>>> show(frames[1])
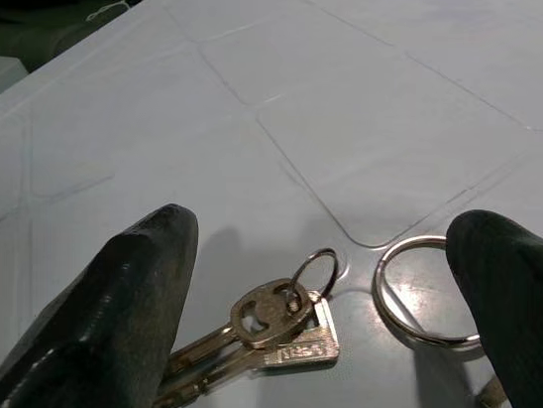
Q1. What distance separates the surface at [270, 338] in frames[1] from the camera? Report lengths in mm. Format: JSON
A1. {"estimate_mm": 108}

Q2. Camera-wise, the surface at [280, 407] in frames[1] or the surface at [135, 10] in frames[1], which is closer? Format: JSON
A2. {"estimate": "surface at [280, 407] in frames[1]"}

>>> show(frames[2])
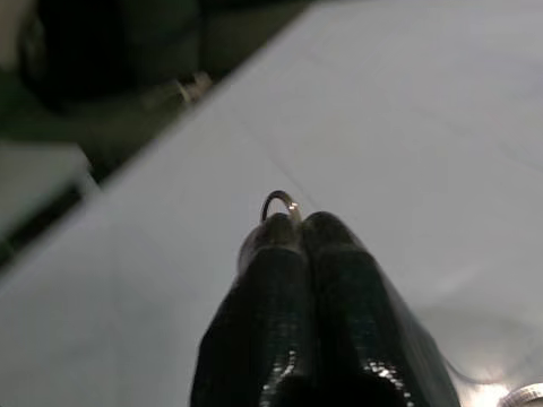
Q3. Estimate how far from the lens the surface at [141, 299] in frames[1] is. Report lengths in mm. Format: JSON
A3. {"estimate_mm": 68}

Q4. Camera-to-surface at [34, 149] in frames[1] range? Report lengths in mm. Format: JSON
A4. {"estimate_mm": 200}

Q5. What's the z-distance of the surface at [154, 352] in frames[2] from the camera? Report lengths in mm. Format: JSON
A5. {"estimate_mm": 171}

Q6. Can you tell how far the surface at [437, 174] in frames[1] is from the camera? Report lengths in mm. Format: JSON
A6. {"estimate_mm": 154}

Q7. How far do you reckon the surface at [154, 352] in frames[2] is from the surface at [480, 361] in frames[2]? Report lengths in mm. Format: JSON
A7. {"estimate_mm": 112}

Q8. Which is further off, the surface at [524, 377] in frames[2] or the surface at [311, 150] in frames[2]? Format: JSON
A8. {"estimate": "surface at [311, 150] in frames[2]"}

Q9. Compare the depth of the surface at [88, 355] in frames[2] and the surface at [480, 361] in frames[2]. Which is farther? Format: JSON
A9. {"estimate": "surface at [88, 355] in frames[2]"}

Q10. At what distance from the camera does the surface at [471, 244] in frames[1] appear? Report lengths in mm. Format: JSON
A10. {"estimate_mm": 91}

